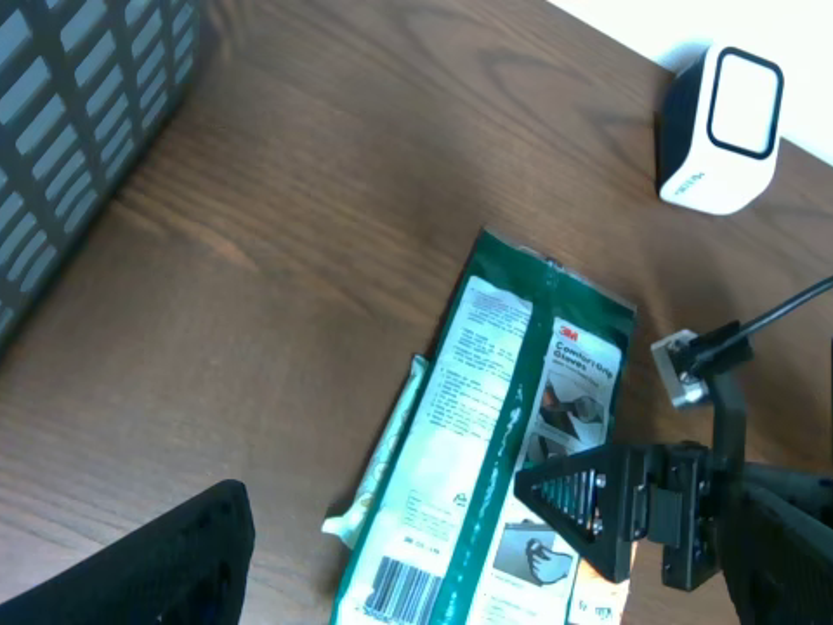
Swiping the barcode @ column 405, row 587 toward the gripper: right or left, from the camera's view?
right
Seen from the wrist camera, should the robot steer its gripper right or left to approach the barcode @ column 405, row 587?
left
